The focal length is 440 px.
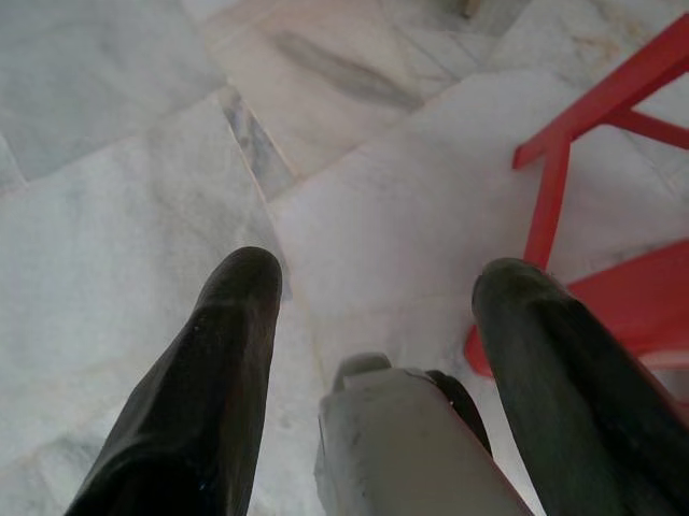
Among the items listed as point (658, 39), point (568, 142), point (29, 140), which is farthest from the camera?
point (29, 140)

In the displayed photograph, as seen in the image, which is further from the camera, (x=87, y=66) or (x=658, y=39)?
(x=87, y=66)

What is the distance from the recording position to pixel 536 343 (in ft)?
0.237

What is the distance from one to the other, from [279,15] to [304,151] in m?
0.232

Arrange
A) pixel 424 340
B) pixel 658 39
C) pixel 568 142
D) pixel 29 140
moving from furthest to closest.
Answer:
pixel 29 140
pixel 424 340
pixel 568 142
pixel 658 39

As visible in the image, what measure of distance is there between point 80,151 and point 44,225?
11.2 centimetres

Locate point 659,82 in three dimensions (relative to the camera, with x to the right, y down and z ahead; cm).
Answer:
(26.0, -14.6, 36.1)

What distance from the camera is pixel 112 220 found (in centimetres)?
57.5

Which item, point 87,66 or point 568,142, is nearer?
point 568,142

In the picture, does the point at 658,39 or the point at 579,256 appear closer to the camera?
the point at 658,39

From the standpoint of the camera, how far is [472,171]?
604 millimetres

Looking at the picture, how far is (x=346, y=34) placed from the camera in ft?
2.154

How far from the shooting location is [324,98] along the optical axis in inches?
24.73

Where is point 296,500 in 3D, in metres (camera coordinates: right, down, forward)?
(-0.057, 0.273, 0.490)

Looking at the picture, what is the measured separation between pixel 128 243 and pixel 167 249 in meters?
0.052

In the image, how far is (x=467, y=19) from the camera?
66.8 centimetres

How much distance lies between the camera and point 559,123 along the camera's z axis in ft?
1.641

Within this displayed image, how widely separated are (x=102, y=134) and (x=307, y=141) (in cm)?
28.5

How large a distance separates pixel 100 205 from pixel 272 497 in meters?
0.428

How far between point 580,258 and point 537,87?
262 millimetres

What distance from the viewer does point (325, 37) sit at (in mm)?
654

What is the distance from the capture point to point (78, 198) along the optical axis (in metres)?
0.582

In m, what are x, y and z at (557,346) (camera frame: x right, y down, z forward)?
(0.033, 0.014, 0.068)
